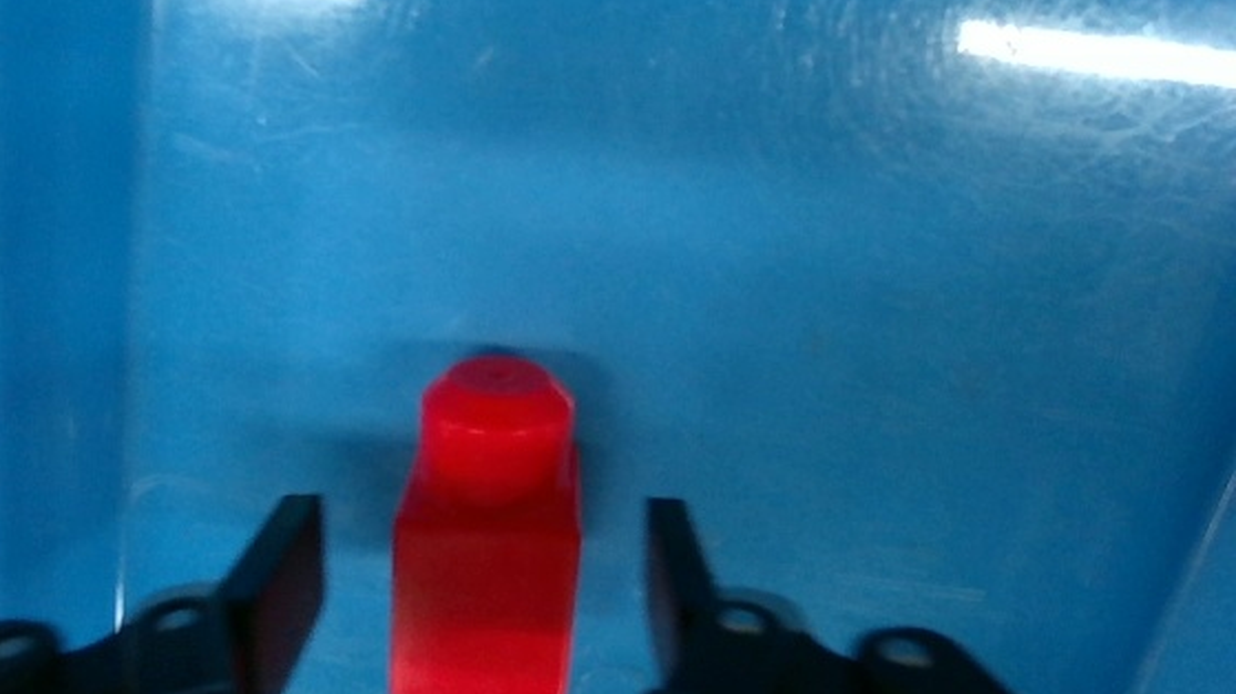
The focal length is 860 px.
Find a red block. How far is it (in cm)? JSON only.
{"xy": [483, 558], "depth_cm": 13.9}
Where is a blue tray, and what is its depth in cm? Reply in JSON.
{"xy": [45, 149], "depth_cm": 13.7}
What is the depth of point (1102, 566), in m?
0.174
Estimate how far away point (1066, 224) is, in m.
0.155
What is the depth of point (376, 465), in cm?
17.1
